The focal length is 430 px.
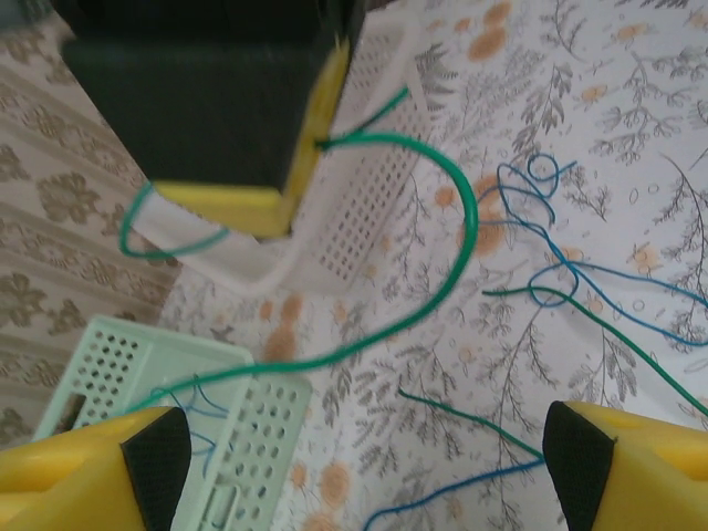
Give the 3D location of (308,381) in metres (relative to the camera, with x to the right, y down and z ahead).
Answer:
(-0.043, 0.100, 0.375)

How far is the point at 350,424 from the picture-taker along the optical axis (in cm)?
33.6

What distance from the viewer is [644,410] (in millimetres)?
228

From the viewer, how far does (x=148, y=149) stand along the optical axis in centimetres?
10.3

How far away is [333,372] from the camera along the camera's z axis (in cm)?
36.8

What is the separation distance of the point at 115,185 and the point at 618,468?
2.136 ft

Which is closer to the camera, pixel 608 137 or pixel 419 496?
pixel 419 496

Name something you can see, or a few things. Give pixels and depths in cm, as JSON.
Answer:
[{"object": "table", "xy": [620, 100], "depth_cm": 31.3}]

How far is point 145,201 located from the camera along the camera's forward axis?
21.13 inches

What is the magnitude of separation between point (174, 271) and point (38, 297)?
173 millimetres

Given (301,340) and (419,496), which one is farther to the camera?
(301,340)

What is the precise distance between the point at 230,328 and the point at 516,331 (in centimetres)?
32.0

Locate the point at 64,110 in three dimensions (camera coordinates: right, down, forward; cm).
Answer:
(-36.8, -19.6, 53.5)

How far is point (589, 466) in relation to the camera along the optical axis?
77 mm

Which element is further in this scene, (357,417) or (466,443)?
(357,417)

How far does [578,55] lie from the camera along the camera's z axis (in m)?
0.35

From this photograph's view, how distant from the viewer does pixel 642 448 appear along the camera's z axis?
0.07 metres

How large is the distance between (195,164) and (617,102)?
326 mm
